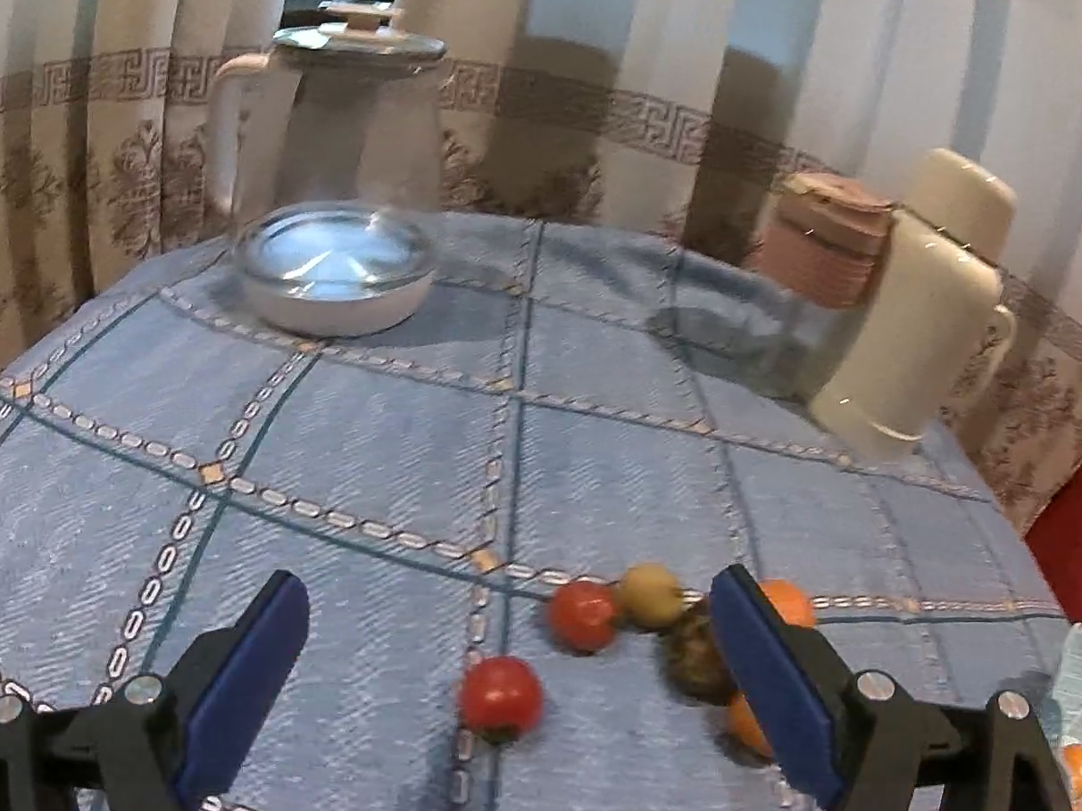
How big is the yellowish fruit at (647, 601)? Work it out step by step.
Actual size ≈ 2.7 cm
Endpoints: (628, 623), (672, 573)
Size in the image = sqrt((672 - 628)^2 + (623 - 573)^2) = 67 px
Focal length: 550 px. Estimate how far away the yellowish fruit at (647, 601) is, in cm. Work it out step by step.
Distance from the camera = focal length * actual size / size in the image = 550 * 2.7 / 67 = 22.2 cm
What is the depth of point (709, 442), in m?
0.326
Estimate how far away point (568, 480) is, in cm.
27.3
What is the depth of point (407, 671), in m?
0.181
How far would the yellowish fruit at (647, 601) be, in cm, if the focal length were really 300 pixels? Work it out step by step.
Distance from the camera = focal length * actual size / size in the image = 300 * 2.7 / 67 = 12.1 cm
